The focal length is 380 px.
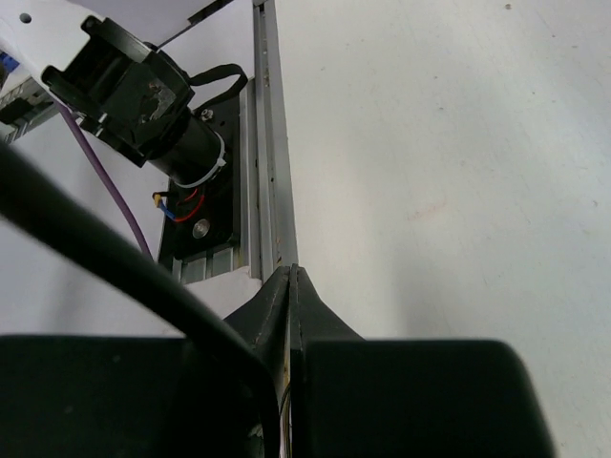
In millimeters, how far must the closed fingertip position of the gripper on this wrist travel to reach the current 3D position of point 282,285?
29

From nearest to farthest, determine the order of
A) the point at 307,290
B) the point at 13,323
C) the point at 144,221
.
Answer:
the point at 307,290, the point at 144,221, the point at 13,323

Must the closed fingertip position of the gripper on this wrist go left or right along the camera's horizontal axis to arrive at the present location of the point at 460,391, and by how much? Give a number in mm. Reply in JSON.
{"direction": "right", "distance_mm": 20}

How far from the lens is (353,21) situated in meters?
0.383

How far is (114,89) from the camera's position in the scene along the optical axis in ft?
0.869

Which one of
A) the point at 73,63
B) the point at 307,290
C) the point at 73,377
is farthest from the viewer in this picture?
the point at 73,63

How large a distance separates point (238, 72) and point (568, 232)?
299 millimetres

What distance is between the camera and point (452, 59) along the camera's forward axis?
301 millimetres

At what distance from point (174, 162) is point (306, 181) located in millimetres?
122

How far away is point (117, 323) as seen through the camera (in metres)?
0.357

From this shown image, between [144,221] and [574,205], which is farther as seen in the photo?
[144,221]

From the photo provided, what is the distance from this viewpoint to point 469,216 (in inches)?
9.48

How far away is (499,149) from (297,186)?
0.515 ft

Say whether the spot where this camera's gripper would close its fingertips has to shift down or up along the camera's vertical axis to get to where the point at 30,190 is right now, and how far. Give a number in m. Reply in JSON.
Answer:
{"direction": "up", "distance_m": 0.021}

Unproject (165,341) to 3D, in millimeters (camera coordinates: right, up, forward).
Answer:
(-13, -10, 34)

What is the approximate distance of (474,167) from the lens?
253 mm

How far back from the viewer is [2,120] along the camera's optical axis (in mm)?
791

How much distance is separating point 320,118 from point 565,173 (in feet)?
0.659

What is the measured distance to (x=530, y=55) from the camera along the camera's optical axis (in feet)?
0.883

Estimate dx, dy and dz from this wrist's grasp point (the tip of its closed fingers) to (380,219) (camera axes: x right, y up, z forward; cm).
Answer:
(6.0, 2.7, 12.1)

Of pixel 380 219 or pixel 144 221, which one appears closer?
pixel 380 219

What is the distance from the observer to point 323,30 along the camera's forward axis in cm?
40.2

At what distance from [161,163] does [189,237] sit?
7.1 centimetres

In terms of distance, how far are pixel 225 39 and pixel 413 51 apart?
279mm

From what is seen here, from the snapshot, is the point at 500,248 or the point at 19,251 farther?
the point at 19,251

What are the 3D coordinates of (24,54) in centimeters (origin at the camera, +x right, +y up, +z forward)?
(-19.0, 12.2, 25.0)

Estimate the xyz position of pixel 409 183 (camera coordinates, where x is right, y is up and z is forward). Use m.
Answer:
(0.075, 0.037, 0.272)
